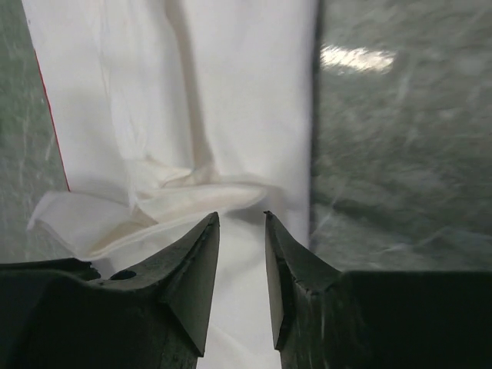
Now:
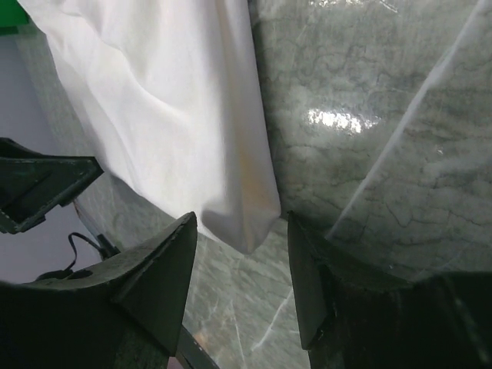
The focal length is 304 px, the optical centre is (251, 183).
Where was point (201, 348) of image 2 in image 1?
out of view
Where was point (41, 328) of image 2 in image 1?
on the gripper
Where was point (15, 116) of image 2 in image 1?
out of view
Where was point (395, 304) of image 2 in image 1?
on the gripper
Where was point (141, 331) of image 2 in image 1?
on the gripper
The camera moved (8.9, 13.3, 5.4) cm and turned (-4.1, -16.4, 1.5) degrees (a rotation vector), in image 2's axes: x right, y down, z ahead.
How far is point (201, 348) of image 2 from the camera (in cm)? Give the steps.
Same point in image 1: out of view, so can't triangulate
Estimated depth ≈ 37.0 cm
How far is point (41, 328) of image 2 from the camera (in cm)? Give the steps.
Same point in image 1: it moves with the camera, so can't triangulate
Estimated depth ≈ 4.6 cm
